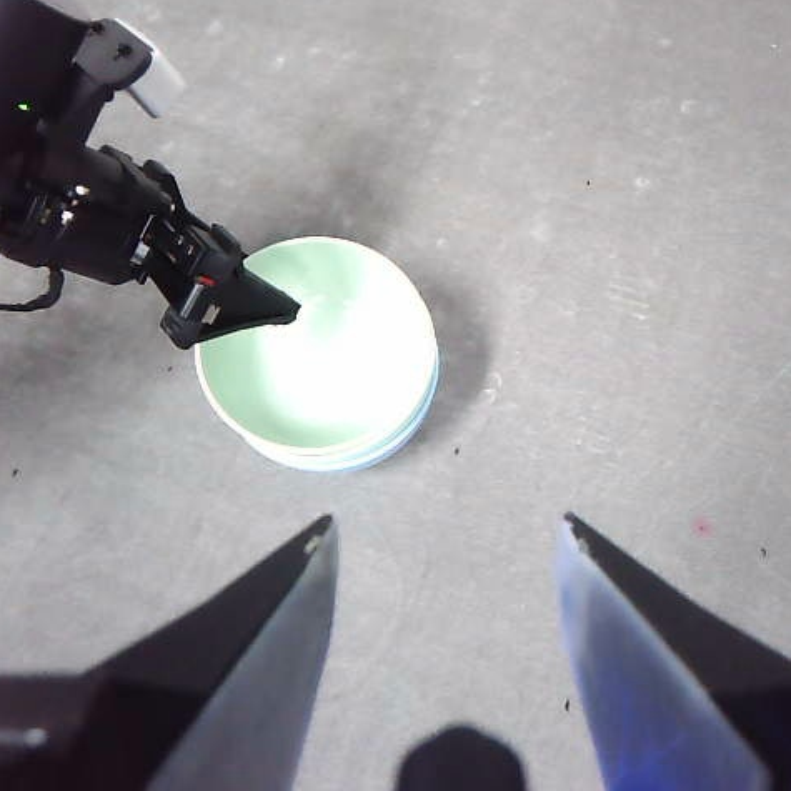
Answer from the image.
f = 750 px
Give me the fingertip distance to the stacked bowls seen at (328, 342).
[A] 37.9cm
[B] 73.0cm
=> A
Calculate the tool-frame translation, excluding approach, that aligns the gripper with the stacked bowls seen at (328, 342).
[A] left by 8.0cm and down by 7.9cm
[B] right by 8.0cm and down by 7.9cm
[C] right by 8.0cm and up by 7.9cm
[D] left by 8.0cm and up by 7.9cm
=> A
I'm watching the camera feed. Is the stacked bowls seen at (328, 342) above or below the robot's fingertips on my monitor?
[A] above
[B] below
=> A
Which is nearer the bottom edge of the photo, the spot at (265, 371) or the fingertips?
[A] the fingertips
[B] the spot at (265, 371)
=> A
